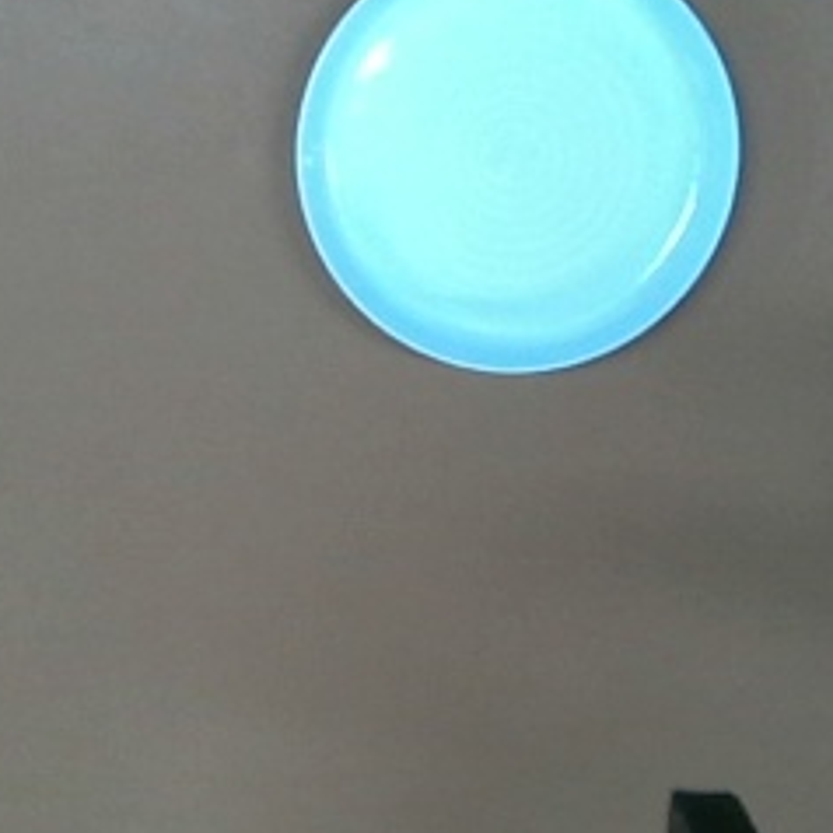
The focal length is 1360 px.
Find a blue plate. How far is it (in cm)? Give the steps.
Location: (523, 138)
Endpoints: (299, 152), (740, 152)
Apparent span = 740 - 299 = 441 px
Real span ≈ 18.6 cm
Distance = focal length × real span / apparent span = 1360 × 18.6 / 441 = 57.4 cm
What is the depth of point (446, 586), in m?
0.627
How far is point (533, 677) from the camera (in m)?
0.631
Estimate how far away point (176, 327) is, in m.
0.617
